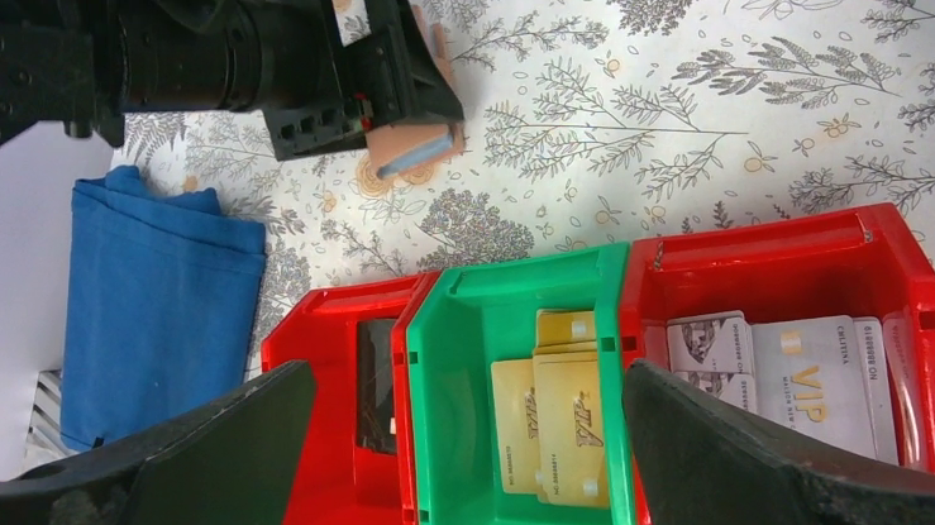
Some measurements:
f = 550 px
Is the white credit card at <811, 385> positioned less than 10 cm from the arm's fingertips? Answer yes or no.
No.

